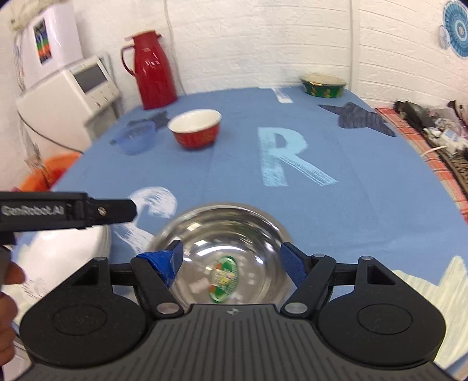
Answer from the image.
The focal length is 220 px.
farther one between the blue plastic bowl @ 145,135 and the steel bowl @ 215,232 = blue plastic bowl
the red bowl @ 194,135 grasp width (inches) = 3.6
camera-to-red bowl @ 194,135 distance (inches) = 15.3
